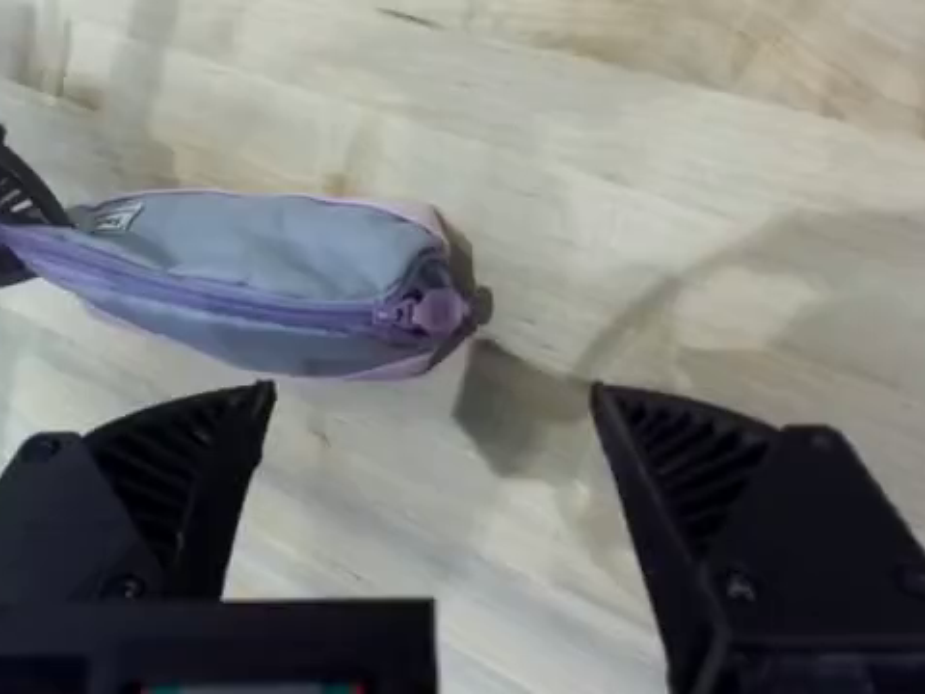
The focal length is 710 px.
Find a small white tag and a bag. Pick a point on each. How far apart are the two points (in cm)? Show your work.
Small white tag: at (112, 222), depth ≈ 32.5 cm
Bag: at (295, 282), depth ≈ 27.6 cm
Gap across the image ≈ 9.9 cm
Depth gap = 32.5 − 27.6 = 4.9 cm
Distance = √(gap across the image² + depth gap²) = √(9.9² + 4.9²) = 11.0 cm
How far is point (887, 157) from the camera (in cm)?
26.3
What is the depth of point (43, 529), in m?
0.120
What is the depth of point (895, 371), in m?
0.268
